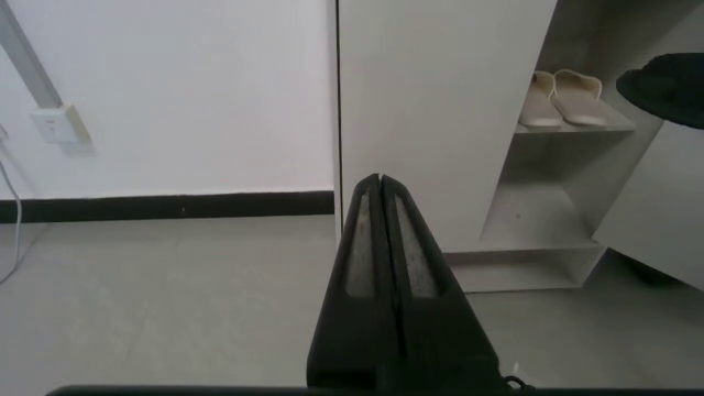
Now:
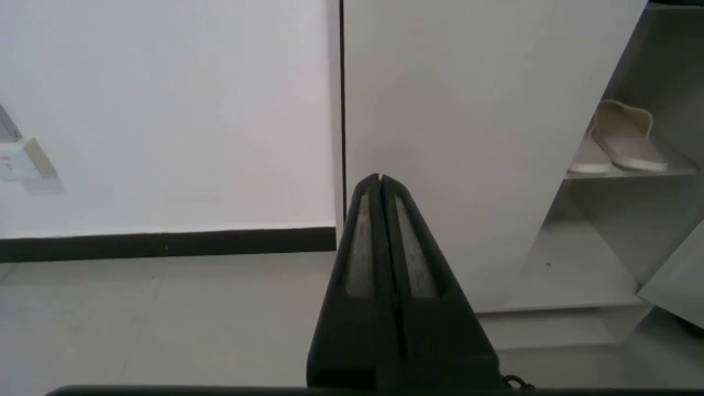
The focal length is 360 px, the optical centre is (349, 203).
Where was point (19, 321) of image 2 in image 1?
[57, 269]
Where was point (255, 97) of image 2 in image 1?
[266, 69]
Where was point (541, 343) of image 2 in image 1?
[513, 285]
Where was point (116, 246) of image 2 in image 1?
[139, 207]
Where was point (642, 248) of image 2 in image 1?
[596, 197]
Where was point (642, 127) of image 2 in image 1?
[594, 91]
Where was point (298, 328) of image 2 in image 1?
[302, 274]
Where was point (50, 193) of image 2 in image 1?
[84, 156]
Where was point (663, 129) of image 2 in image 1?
[611, 94]
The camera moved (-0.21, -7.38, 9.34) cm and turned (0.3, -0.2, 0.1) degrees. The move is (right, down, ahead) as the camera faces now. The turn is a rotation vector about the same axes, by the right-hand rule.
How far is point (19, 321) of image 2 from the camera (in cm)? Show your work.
Match in image 1: (57, 269)
Lens distortion: small
With the camera's turn undone = (57, 269) rotated by (-0.3, 0.2, -0.1) degrees = (59, 271)
Parallax in y = 271 - 321 = -50 px
Pixels from centre = 271 - 203 = 68 px
Depth = (focal length * move down - pixels from centre * move ahead) / parallax = (360 * (-7.38) - 68 * 9.34) / (-50) = (-2656.8 - 635.12) / (-50) = -3291.92 / (-50) = 65.8 cm
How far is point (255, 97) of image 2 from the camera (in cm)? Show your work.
Match in image 1: (266, 69)
Lens distortion: small
With the camera's turn undone = (266, 69) rotated by (-0.3, 0.2, -0.1) degrees = (267, 71)
Parallax in y = 71 - 97 = -26 px
Pixels from centre = 71 - 203 = -132 px
Depth = (focal length * move down - pixels from centre * move ahead) / parallax = (360 * (-7.38) - (-132) * 9.34) / (-26) = (-2656.8 - (-1232.88)) / (-26) = -1423.92 / (-26) = 54.8 cm
